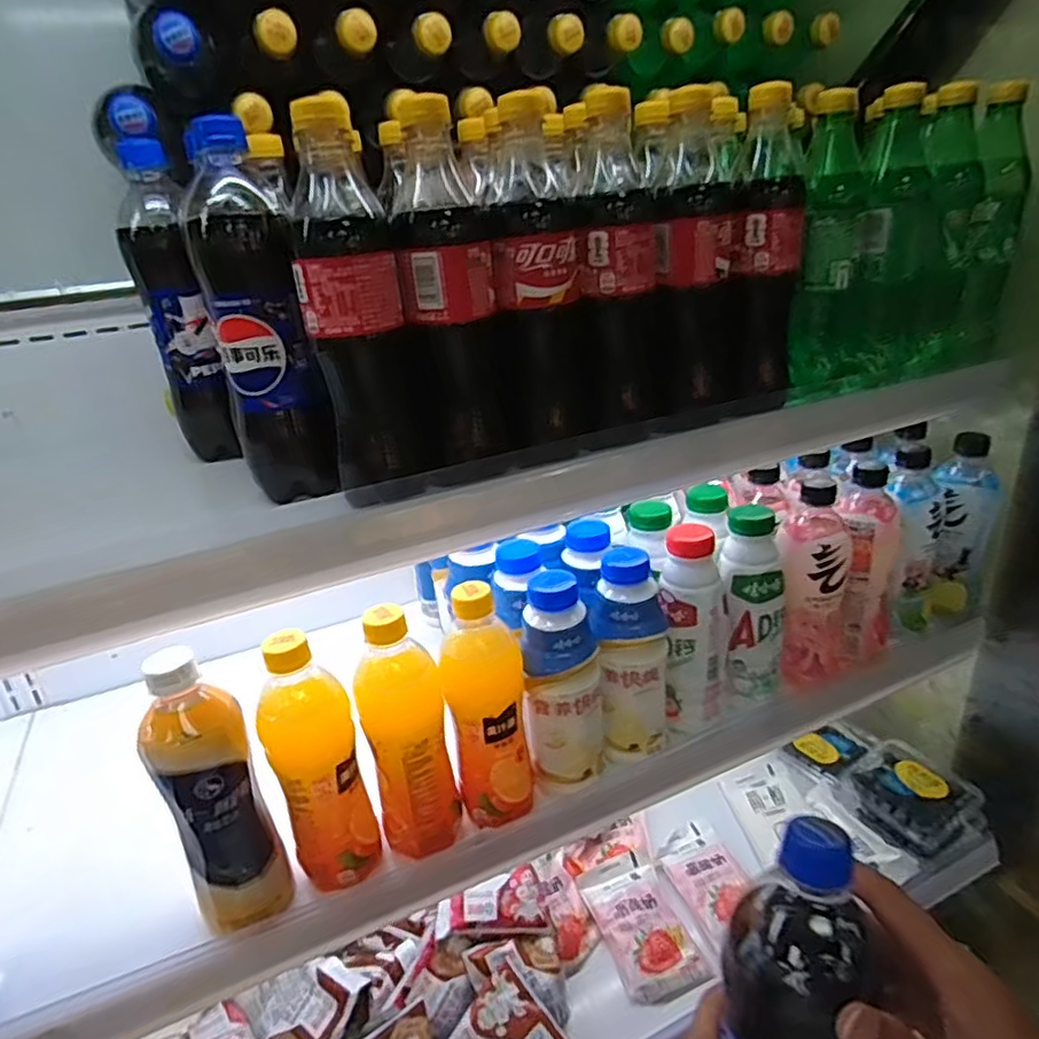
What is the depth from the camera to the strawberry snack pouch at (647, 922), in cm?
73.8
